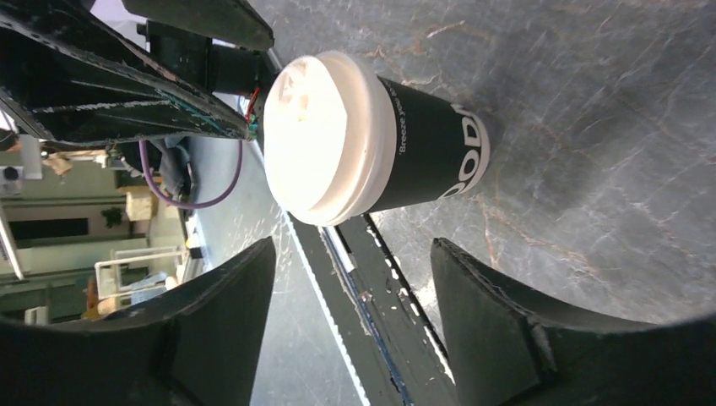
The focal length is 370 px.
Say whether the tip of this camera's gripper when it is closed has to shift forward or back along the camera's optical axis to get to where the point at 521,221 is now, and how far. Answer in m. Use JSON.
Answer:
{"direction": "forward", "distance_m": 0.071}

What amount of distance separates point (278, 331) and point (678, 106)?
476 mm

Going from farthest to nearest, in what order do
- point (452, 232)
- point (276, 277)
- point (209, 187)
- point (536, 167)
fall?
point (209, 187) > point (276, 277) > point (452, 232) > point (536, 167)

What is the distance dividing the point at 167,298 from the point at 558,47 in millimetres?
222

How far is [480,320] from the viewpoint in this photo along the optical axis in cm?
8.7

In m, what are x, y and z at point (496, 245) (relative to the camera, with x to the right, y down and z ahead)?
(0.091, 0.027, 0.235)

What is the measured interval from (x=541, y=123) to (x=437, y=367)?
0.190 meters

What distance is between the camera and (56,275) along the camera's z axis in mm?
4185

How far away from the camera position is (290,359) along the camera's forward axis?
0.477 metres

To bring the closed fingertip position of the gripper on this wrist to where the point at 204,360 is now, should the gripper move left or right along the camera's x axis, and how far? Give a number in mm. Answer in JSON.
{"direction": "left", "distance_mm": 31}

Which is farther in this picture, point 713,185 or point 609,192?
point 609,192

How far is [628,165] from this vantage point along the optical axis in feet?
0.578

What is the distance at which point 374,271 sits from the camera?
0.334 meters

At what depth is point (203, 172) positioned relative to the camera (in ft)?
2.530

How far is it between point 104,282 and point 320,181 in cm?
472.1

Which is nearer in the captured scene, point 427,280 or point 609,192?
point 609,192

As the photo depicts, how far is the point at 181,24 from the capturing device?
18.9 cm

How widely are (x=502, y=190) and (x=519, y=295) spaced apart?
0.514 feet

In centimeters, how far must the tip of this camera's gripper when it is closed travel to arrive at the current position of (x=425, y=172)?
5.9

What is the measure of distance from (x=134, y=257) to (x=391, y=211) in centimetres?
476.9

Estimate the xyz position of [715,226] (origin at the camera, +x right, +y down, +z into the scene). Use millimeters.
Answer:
(152, 9, 153)

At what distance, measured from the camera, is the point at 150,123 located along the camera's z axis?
168 millimetres

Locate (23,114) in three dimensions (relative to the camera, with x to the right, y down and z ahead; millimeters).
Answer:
(-128, -34, 139)

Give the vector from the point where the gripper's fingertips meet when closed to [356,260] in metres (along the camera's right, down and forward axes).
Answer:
(0.002, 0.038, 0.206)

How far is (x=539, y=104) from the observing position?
20.9 centimetres

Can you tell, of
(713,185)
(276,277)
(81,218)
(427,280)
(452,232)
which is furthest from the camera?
(81,218)

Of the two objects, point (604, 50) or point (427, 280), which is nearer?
point (604, 50)
